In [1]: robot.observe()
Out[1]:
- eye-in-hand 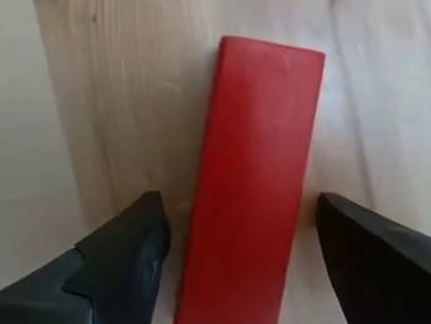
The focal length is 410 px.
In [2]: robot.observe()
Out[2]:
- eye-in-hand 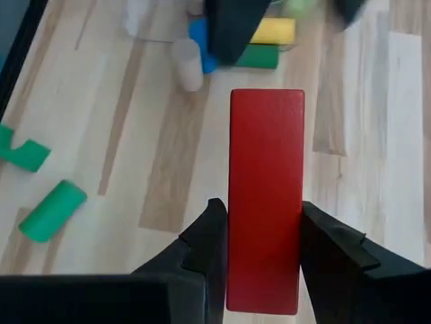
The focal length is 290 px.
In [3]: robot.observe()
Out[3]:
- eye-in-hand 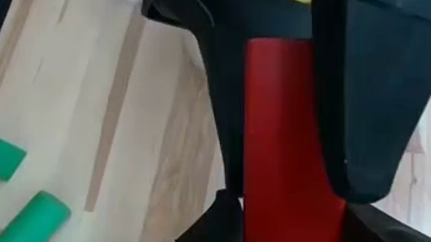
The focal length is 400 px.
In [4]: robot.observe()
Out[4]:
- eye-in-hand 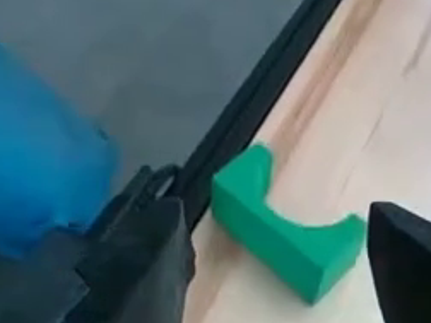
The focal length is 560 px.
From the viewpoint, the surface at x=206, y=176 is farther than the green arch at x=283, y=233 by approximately five centimetres.
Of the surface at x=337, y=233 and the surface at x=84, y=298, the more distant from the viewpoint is the surface at x=337, y=233.
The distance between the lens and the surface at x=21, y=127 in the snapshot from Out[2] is thirty-five centimetres.
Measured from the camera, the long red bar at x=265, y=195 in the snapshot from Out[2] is ten centimetres away.
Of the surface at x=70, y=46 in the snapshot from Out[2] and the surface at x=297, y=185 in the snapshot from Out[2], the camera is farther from the surface at x=70, y=46 in the snapshot from Out[2].
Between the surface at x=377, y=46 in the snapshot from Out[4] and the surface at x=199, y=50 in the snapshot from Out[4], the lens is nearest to the surface at x=377, y=46 in the snapshot from Out[4].
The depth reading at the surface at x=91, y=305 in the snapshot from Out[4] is seven centimetres.
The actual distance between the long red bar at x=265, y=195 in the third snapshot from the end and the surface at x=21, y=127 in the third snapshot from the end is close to thirty-five centimetres.
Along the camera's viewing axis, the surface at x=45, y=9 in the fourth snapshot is one hundred seventy-one centimetres out.
